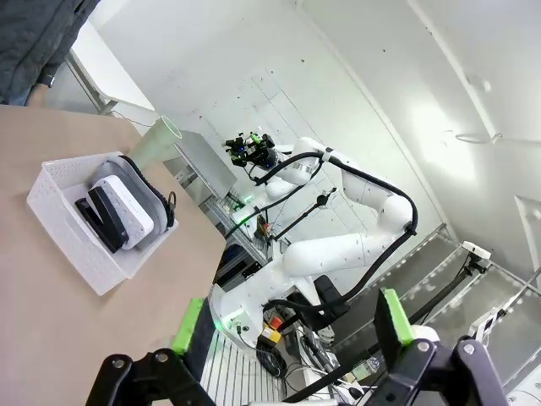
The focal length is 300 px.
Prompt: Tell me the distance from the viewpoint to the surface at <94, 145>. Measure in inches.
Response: 26 inches

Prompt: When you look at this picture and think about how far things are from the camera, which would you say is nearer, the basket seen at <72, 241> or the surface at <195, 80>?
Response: the basket seen at <72, 241>

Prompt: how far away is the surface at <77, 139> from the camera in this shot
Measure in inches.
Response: 24 inches

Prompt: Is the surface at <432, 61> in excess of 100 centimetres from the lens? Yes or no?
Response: yes

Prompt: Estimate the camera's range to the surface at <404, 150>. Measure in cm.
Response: 353 centimetres

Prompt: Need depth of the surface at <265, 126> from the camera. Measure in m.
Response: 3.63 metres

